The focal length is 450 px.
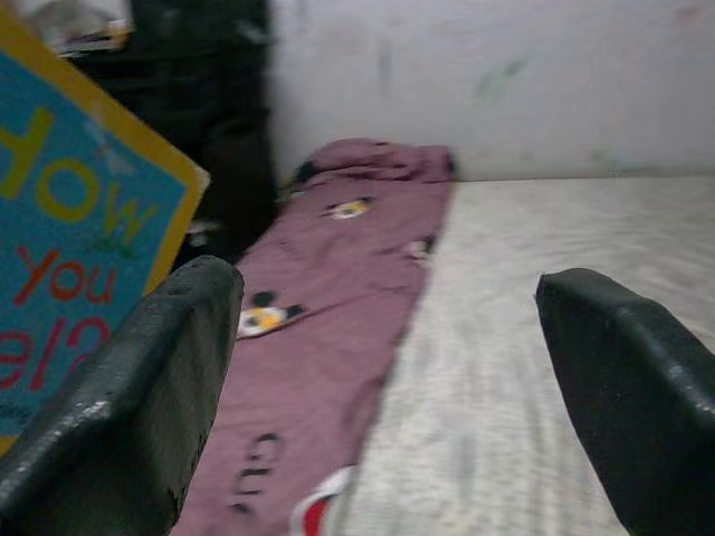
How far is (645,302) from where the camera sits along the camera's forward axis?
0.245 feet

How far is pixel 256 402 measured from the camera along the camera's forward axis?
25.32 inches

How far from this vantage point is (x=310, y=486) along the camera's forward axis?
50.7cm

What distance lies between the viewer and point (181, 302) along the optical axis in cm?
7.2

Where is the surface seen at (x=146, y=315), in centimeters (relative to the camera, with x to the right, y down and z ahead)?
(-3.2, 0.8, 6.8)

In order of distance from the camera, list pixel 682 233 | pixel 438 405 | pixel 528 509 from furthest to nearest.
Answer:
pixel 682 233 → pixel 438 405 → pixel 528 509

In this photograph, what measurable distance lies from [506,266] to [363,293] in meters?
0.30

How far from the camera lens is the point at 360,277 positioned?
906mm

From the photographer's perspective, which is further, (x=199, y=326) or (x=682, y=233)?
(x=682, y=233)

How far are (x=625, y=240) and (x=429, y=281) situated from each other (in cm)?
42.5

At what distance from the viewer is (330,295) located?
34.27 inches

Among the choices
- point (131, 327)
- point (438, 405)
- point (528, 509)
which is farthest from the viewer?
point (438, 405)

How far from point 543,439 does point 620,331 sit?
55.9 centimetres

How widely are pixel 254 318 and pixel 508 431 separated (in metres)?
0.48

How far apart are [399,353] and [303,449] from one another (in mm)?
236

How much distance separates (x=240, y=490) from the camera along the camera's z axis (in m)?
0.51

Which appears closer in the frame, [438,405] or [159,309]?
[159,309]

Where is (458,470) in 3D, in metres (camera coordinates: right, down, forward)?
(0.119, 0.244, 0.534)

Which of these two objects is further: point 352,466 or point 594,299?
point 352,466

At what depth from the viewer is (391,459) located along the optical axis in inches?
21.97

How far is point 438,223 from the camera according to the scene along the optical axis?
108.5 cm

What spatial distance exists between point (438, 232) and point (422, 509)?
2.214 ft

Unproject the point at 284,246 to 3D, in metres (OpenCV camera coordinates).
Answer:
(-0.172, -0.040, 1.065)
